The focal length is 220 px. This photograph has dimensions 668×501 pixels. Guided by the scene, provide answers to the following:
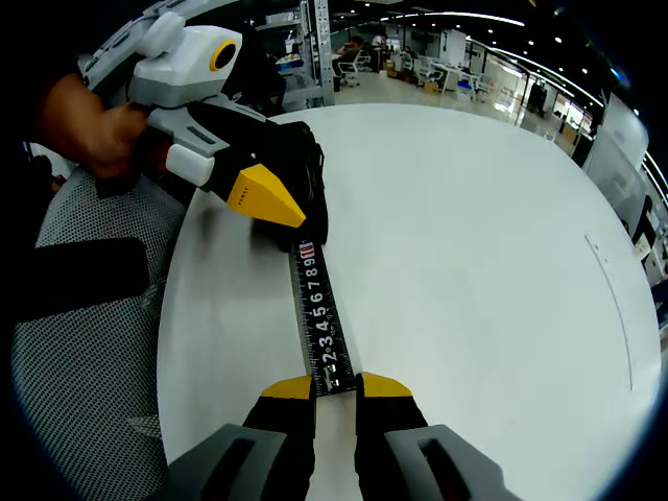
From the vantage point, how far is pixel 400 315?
142 millimetres

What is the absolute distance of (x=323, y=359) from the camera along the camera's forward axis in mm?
112

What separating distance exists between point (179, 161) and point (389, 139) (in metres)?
0.26

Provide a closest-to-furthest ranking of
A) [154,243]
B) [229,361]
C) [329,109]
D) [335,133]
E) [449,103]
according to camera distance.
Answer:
[229,361]
[154,243]
[335,133]
[329,109]
[449,103]

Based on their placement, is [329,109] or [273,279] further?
[329,109]

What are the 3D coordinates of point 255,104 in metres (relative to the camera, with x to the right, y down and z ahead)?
(-0.368, -0.718, 0.751)

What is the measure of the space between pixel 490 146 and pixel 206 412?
0.49m

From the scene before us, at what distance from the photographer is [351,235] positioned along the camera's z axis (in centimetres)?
18.0

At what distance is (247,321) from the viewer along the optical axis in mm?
145

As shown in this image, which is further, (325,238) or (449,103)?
(449,103)

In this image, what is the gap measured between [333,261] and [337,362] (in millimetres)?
79

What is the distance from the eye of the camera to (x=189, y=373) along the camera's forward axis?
0.406ft

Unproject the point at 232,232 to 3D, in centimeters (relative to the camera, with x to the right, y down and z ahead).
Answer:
(-9.8, -3.0, 18.9)

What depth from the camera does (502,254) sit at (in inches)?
6.38

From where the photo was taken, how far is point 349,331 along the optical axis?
139 millimetres

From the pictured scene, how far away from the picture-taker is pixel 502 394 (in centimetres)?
10.4

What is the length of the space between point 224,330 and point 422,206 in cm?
20.0
